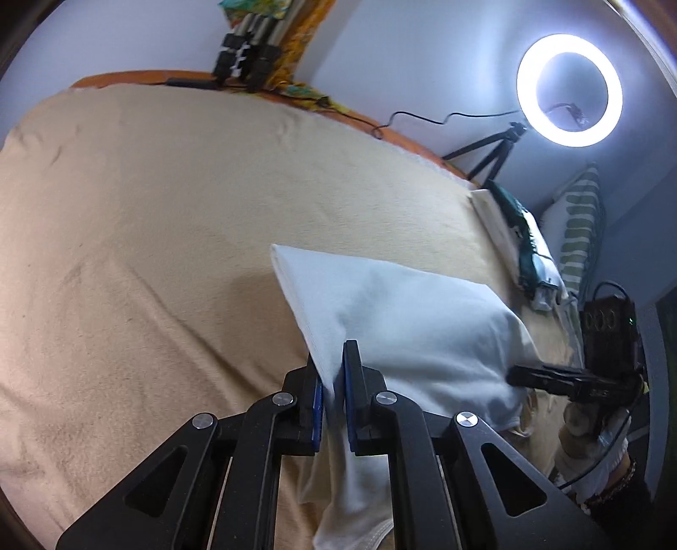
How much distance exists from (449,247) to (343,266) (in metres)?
0.168

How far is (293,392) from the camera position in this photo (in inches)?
3.27

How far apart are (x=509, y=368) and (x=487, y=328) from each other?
51 millimetres

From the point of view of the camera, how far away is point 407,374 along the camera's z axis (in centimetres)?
14.2

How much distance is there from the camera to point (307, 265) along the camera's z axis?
154 mm

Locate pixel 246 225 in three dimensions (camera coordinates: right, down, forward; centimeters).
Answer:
(-5.6, -3.6, 15.9)

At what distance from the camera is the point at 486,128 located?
416 mm

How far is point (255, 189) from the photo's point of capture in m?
0.177

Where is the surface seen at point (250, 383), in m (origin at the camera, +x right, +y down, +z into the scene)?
(-0.041, 0.050, 0.116)

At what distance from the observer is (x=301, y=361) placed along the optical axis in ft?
0.442

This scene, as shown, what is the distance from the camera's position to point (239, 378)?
115 mm

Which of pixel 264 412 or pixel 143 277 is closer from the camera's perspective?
pixel 264 412

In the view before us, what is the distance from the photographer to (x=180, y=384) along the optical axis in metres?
0.099

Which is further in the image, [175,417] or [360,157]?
[360,157]

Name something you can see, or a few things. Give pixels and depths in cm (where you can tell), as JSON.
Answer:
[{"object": "striped pillow", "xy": [580, 224]}, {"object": "beige blanket", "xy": [147, 236], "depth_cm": 12.1}, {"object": "white garment", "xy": [405, 321], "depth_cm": 16.1}, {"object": "small tripod", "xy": [503, 153], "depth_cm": 39.7}, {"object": "lit ring light", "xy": [570, 92]}]

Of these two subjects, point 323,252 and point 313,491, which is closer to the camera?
point 313,491

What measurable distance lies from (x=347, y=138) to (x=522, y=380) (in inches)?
12.84

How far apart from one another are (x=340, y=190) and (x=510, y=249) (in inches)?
11.60
